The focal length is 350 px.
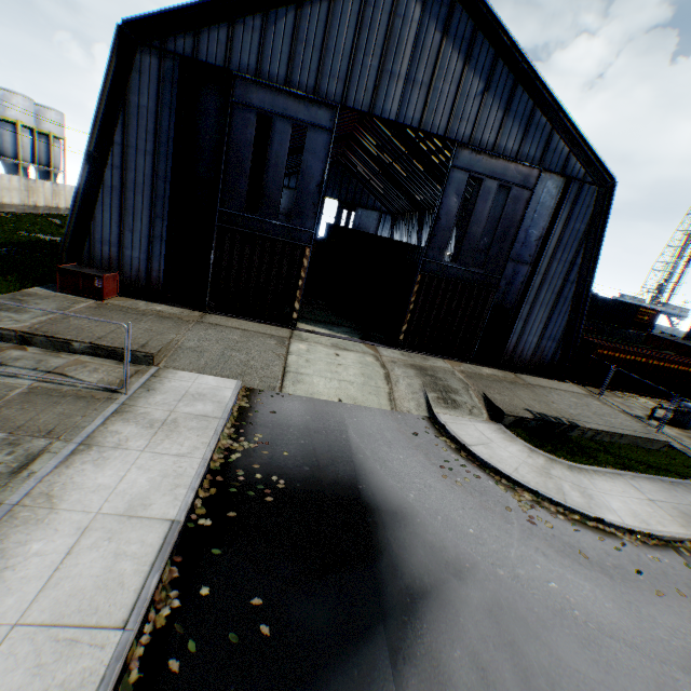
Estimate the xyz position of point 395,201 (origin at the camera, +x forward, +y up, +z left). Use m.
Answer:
(54.06, 22.55, -7.86)

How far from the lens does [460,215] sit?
34.4 meters

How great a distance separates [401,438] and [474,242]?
11521 millimetres

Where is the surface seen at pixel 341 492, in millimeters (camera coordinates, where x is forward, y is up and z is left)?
(8617, -3676, 94)

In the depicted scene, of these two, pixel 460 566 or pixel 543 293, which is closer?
pixel 460 566

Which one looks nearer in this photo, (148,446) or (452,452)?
(148,446)

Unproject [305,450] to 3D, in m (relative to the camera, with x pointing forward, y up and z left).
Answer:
(9.88, -3.01, 1.16)

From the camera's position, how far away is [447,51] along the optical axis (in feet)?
49.8

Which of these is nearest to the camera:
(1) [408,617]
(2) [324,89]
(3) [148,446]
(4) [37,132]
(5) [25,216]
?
(1) [408,617]

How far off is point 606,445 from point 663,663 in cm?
1009

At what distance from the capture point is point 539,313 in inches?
777

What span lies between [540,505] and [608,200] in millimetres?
16403

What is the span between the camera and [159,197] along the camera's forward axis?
1590cm

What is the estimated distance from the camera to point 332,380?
14.1 metres

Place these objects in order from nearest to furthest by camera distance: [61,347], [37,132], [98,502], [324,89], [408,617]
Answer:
[408,617], [98,502], [61,347], [324,89], [37,132]

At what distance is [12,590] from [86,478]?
7.45 feet

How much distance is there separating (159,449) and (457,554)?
7275mm

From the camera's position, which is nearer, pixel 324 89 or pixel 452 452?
pixel 452 452

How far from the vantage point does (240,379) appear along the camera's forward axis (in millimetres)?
12602

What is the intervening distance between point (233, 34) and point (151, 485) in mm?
17274

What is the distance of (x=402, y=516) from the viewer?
328 inches

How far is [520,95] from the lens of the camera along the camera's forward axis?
1603cm

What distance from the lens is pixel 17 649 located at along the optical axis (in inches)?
171
